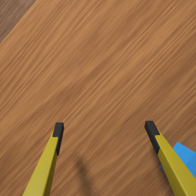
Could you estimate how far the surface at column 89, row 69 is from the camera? 140 millimeters
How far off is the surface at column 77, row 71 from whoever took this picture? 140 millimeters
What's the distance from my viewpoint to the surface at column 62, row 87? 141 millimeters
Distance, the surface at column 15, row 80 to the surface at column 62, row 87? 48 millimeters
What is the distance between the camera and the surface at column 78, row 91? 140 millimeters
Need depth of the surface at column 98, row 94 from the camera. 139 millimeters
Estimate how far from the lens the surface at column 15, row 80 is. 144 millimeters
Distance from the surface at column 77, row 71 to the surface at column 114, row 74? 34 millimeters
